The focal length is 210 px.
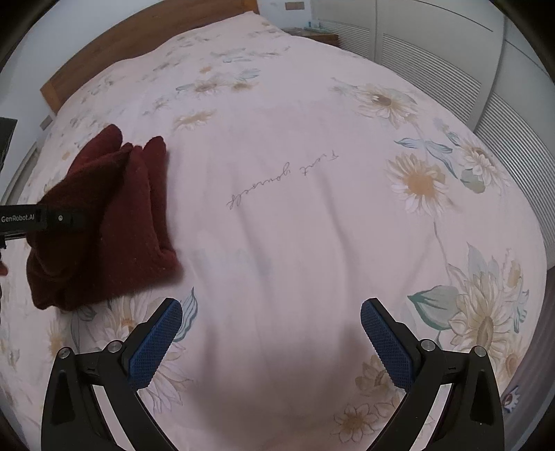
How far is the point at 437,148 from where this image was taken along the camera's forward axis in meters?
0.225

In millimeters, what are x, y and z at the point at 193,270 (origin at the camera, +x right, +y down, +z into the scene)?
(-75, 31, 186)

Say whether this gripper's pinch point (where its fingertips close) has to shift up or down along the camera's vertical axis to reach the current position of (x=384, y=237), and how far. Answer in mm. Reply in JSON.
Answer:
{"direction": "up", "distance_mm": 36}

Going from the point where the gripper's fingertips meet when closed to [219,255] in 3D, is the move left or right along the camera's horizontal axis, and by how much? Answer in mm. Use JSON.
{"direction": "left", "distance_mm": 51}

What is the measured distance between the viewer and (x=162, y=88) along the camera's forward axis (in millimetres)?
462

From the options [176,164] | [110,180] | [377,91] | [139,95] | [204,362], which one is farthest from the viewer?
[139,95]

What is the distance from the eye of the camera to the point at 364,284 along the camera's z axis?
0.531 ft

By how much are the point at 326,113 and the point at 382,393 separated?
34.0cm

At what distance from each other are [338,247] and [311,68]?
17.60 inches

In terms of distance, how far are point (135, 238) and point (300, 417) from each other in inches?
8.79

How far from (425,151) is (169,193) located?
343 millimetres

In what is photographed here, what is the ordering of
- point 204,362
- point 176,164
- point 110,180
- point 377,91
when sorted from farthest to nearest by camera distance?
point 377,91
point 176,164
point 110,180
point 204,362

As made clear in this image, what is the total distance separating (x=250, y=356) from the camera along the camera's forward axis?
14.8 cm

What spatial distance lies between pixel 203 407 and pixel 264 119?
0.350 metres

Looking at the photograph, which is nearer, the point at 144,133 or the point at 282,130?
the point at 282,130

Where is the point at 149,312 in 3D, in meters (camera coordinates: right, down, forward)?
(-0.121, 0.074, 0.174)

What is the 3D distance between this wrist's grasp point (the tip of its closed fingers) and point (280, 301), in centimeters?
3.9

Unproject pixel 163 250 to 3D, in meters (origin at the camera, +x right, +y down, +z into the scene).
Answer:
(-0.107, 0.013, 0.189)

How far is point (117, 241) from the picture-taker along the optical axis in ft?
0.607

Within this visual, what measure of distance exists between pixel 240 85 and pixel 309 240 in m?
0.372

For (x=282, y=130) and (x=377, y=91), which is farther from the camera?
(x=377, y=91)

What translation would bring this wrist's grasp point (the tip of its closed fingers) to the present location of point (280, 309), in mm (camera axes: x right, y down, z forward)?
(4, 21, 33)

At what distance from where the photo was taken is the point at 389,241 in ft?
0.574

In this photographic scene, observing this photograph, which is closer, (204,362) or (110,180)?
(204,362)

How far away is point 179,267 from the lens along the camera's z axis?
0.622 ft

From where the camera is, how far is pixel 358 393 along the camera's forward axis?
122mm

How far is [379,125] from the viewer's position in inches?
9.89
